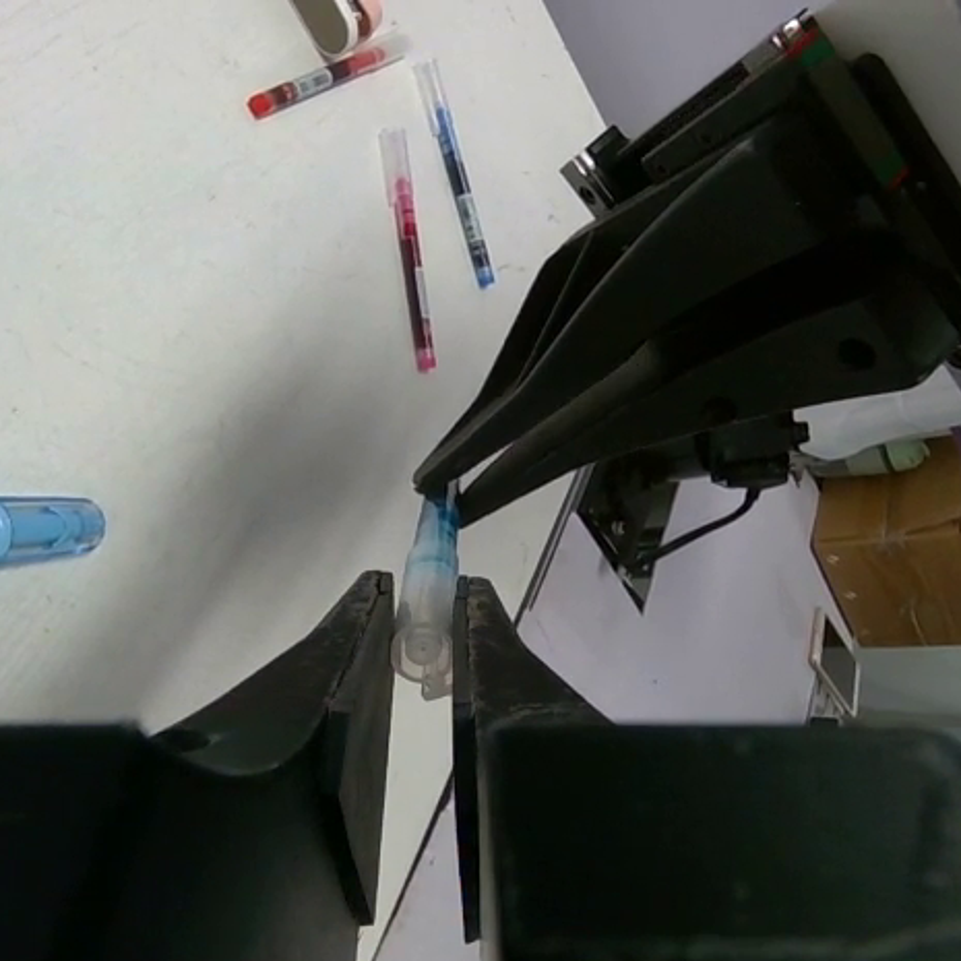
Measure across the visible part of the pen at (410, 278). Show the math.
Actual size ≈ 14.6 cm
Opposite edges: (391, 128), (423, 370)
Size in pixels = √((423 - 391)² + (370 - 128)²) = 244 px
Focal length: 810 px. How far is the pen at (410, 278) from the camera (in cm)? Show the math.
Distance from the camera = focal length × actual size / size in pixels = 810 × 14.6 / 244 = 48.5 cm
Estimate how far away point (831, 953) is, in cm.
2.9
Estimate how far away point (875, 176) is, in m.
0.14
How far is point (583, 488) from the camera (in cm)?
59.4
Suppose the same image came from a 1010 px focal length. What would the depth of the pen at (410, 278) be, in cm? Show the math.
Distance from the camera = focal length × actual size / size in pixels = 1010 × 14.6 / 244 = 60.4 cm
